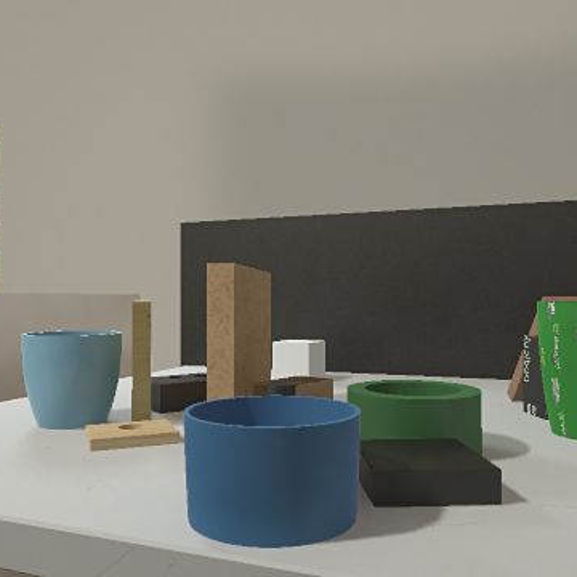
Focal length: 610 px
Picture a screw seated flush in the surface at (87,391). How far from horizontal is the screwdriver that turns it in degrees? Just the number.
11
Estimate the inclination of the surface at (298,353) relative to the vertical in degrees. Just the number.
0
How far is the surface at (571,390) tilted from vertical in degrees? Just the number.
7
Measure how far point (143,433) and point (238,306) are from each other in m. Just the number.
0.13
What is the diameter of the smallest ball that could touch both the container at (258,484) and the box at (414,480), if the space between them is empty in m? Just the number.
0.01
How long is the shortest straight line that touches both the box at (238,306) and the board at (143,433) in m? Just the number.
0.02
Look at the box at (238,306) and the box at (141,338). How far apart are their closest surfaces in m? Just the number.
0.07
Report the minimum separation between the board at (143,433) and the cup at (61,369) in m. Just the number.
0.03
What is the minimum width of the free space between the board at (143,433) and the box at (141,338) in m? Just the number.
0.01
